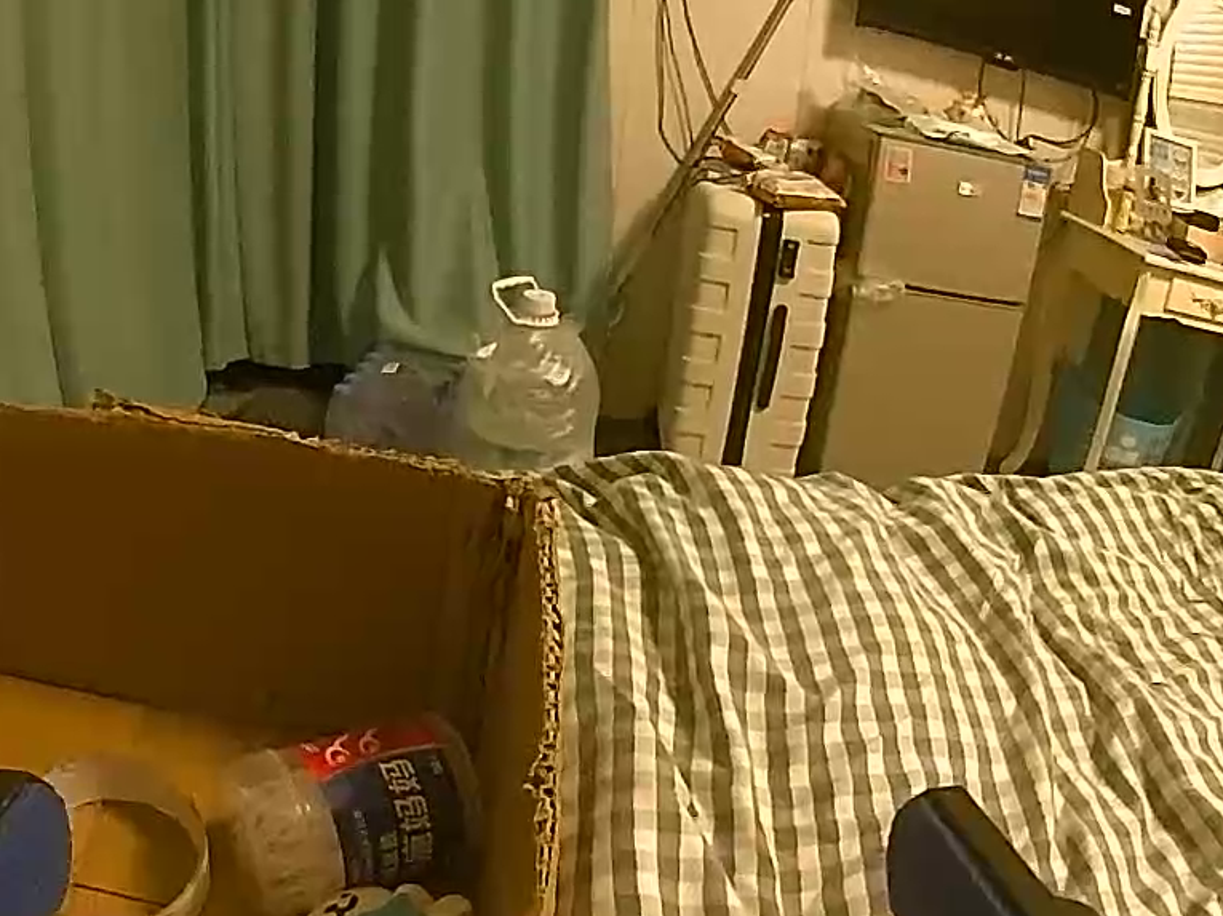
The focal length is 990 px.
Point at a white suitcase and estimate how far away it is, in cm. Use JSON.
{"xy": [753, 267], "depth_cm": 180.1}
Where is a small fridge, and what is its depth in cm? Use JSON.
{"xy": [940, 238], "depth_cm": 177.7}
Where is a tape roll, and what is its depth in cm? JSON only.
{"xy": [123, 780], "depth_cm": 40.0}
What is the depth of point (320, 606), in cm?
41.2
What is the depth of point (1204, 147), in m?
1.82
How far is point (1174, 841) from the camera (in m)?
0.38
